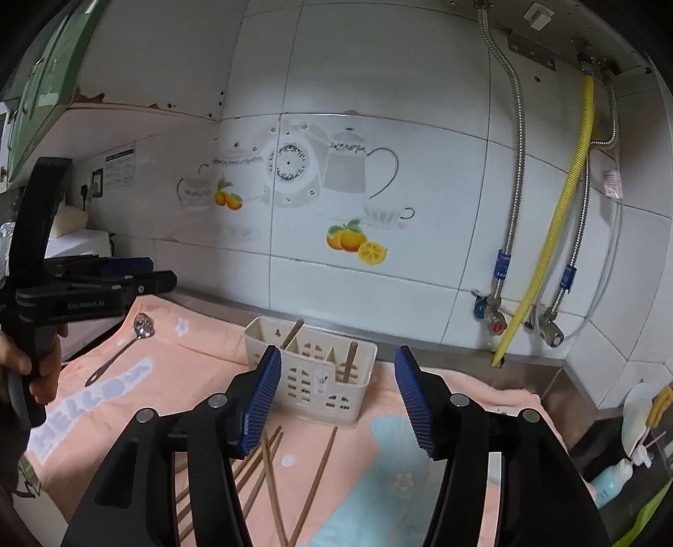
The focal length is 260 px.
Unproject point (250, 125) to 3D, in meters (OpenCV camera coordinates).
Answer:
(-0.146, -0.277, 0.367)

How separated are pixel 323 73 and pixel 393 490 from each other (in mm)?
643

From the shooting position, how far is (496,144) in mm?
298

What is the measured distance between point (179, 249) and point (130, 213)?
8.41 inches

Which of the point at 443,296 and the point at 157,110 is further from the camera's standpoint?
the point at 443,296

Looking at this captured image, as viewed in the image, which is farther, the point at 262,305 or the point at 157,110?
the point at 262,305

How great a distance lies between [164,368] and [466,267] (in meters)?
0.606

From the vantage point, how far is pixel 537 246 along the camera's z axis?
1.099ft

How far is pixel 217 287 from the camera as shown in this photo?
1.660 feet

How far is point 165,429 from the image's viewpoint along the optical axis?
2.29 inches

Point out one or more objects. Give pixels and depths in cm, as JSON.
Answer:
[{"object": "metal spoon", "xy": [122, 349], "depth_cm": 44.1}]

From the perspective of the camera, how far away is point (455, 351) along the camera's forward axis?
426mm

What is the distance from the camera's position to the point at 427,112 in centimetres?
30.7

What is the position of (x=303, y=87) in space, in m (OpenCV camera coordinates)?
(-0.051, -0.322, 0.326)

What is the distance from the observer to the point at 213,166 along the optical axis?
408 mm

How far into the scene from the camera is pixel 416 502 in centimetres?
25.7

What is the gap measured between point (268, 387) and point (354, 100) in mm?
401

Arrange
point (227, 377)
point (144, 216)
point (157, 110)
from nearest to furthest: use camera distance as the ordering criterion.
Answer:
point (157, 110)
point (227, 377)
point (144, 216)
